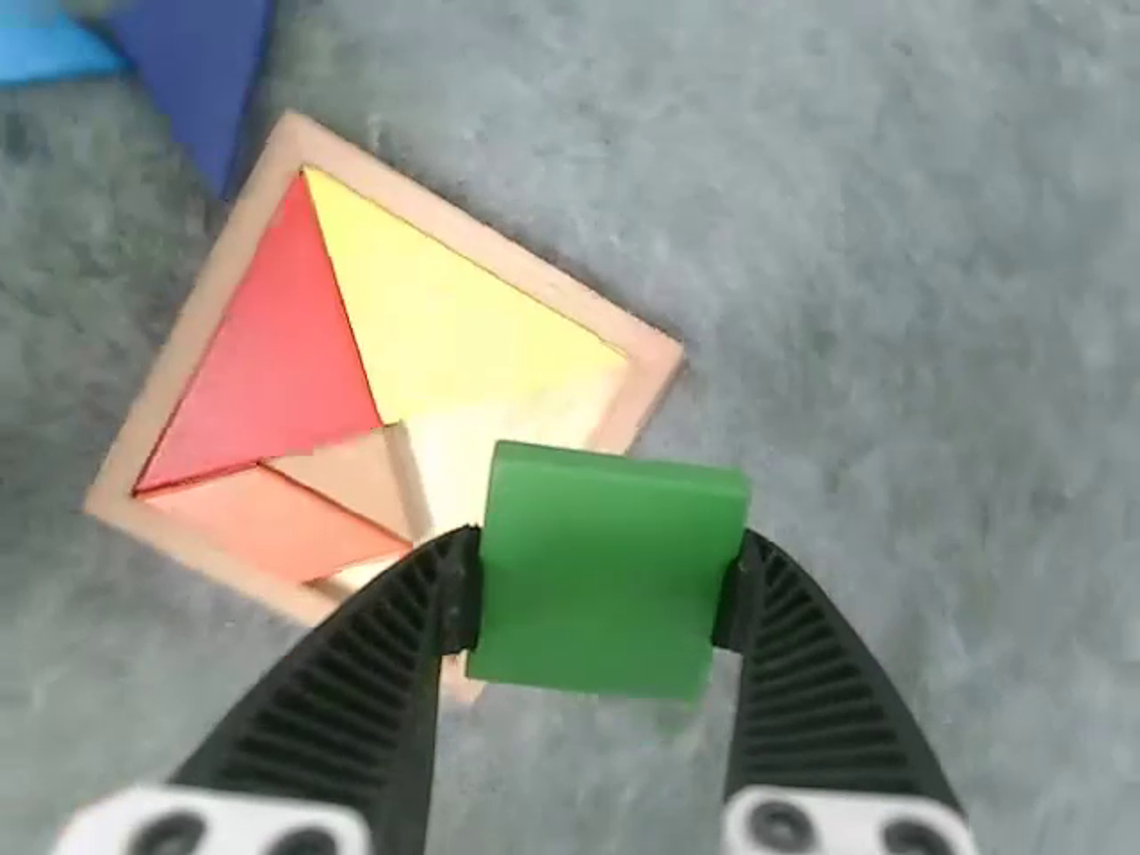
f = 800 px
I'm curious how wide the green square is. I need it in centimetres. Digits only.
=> 3.9
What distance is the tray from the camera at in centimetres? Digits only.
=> 22.9
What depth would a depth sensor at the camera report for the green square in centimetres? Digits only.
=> 12.9
